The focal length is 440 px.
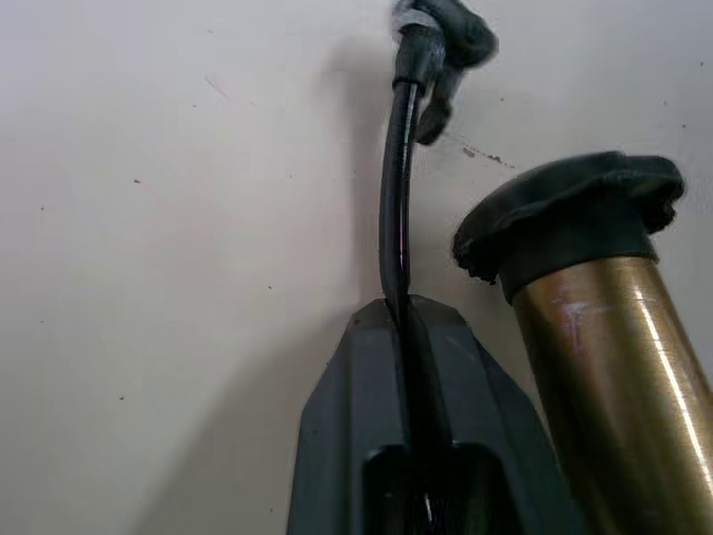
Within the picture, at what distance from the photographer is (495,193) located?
0.286 ft

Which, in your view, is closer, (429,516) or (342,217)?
(429,516)

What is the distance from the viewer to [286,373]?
3.70 inches

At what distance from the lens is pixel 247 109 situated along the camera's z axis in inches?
4.90

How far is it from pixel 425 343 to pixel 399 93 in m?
0.06

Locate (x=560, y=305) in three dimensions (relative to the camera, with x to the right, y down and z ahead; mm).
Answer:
(37, 7, 80)

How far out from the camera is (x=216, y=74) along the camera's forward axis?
5.12 inches

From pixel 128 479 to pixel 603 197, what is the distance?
0.345 ft

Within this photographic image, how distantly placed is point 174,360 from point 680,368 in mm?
95

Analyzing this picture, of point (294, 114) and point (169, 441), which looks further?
point (294, 114)

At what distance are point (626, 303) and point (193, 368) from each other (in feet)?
0.28

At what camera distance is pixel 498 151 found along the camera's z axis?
0.12m

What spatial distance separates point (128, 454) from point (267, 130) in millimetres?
85

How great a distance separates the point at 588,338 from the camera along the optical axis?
7.6 centimetres

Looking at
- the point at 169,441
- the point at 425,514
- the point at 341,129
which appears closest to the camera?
the point at 425,514

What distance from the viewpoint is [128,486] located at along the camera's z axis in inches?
3.29

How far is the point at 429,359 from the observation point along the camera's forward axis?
7.1 cm

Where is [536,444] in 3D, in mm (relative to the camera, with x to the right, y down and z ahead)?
(25, 25, 61)

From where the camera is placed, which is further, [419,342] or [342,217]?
[342,217]

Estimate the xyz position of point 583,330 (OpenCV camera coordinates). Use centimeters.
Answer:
(4.0, 1.1, 7.7)

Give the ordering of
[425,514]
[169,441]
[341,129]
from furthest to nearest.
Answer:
[341,129], [169,441], [425,514]

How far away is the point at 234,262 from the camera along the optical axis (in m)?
0.10
